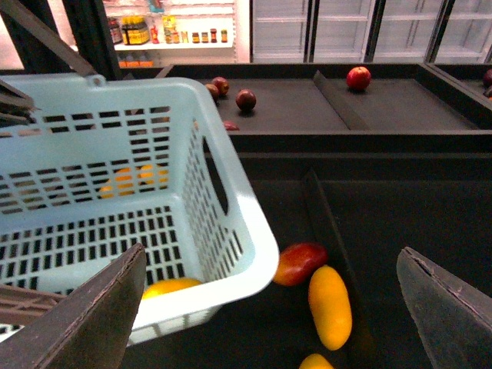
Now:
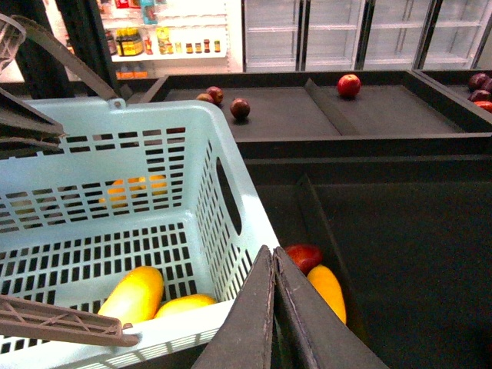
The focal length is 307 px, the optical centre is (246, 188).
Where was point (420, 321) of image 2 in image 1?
hidden
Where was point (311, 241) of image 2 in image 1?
[317, 240]
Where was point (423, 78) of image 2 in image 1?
[436, 72]
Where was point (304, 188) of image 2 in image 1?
[310, 184]
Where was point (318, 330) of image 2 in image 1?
on the gripper
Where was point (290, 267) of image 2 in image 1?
on the gripper
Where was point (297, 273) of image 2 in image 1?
on the gripper
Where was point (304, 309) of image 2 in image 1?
on the gripper
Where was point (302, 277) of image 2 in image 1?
on the gripper
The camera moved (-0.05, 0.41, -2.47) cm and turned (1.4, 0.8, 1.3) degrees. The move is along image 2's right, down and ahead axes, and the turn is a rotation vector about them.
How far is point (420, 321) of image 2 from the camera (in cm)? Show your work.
Match in image 1: hidden, so can't triangulate
Estimated depth ≈ 49.5 cm
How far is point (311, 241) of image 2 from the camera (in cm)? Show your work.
Match in image 1: (317, 240)
Lens distortion: small
Corrected for the turn = (317, 240) rotated by (-1.4, -0.8, -1.3) degrees = (314, 246)
Parallax in y = 246 − 241 = 5 px, too small to triangulate
Estimated depth ≈ 64.3 cm
